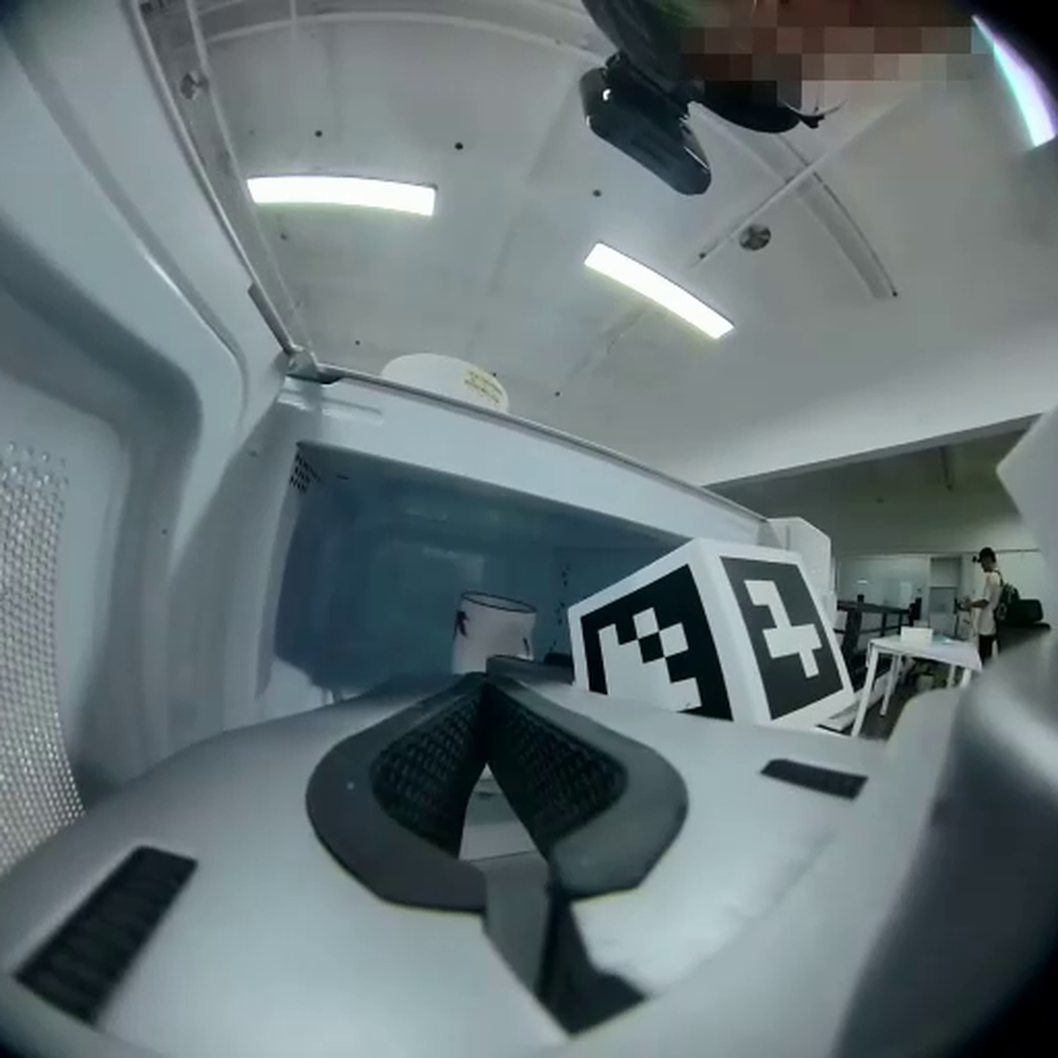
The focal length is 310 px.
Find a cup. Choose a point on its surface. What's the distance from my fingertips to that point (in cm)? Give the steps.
Where the fingertips would meet: pixel (509, 668), depth ≈ 11.0 cm
Cup: pixel (492, 627), depth ≈ 26.5 cm
Forward = object depth − fingertip depth = 26.5 − 11.0 = 15.5 cm
Right of the fingertips ≈ -0.3 cm
Down from the fingertips ≈ 3.5 cm
Straight-line distance = √(forward² + right² + down²) = √(15.5² + (-0.3)² + 3.5²) = 15.9 cm
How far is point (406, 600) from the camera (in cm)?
37.4
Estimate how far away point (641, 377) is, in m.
3.76
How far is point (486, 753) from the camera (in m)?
0.10
